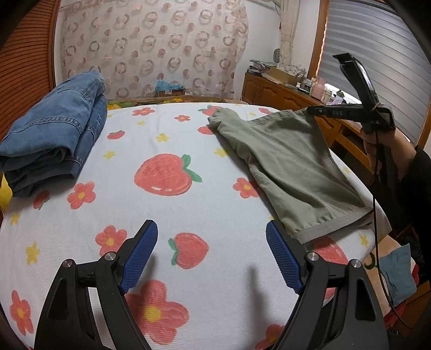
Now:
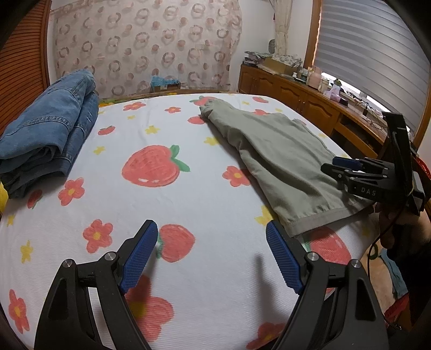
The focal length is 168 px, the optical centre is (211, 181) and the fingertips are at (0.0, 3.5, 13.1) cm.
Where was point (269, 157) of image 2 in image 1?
[276, 170]
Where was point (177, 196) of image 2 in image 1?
[190, 206]
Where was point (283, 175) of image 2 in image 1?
[290, 189]
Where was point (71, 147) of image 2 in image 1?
[81, 150]
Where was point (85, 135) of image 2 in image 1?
[94, 138]
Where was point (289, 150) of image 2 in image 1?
[295, 164]
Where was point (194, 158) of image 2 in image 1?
[205, 169]
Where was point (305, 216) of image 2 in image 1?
[310, 226]
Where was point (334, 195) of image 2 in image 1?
[336, 206]
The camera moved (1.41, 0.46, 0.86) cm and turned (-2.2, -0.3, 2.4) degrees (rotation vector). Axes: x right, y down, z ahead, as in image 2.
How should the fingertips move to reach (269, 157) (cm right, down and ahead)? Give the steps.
Same point in image 1: (276, 170)
Lens distortion: small
Corrected for the turn = (276, 170) rotated by (2.2, 0.3, -2.4) degrees = (277, 161)
Shift in x = 277 − 269 = 8 px, too small to triangulate
Depth by eye ≈ 18.6 cm
Right of the camera ≈ 6.8 cm
Down from the camera ≈ -2.8 cm
From the fingertips = (right, down, depth) − fingertips = (6.8, -2.8, 18.6) − (0.0, 3.5, 13.1) = (6.8, -6.3, 5.5) cm
Would closing now pinch that exact spot? no
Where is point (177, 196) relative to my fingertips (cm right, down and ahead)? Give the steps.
Same point in image 1: (190, 206)
Lens distortion: small
Corrected for the turn = (190, 206) rotated by (2.2, 0.3, -2.4) degrees = (192, 200)
Shift in x = 192 − 177 = 15 px
Pixels from centre = 192 − 211 = -19 px
Depth = (focal length × move right − pixels from centre × move ahead) / shift = (168 × 1.41 − (-19) × 0.86) / 15 = (236.88 − (-16.34)) / 15 = 253.22 / 15 = 16.9 cm
Right of the camera = (x − centre x) × depth / focal length = (177 − 211) × 16.9 / 168 = -3.4 cm
Down from the camera = (y − centre y) × depth / focal length = (196 − 181) × 16.9 / 168 = 1.5 cm
From the fingertips = (right, down, depth) − fingertips = (-3.4, 1.5, 16.9) − (0.0, 3.5, 13.1) = (-3.4, -2.0, 3.8) cm
Would closing now pinch that exact spot? no
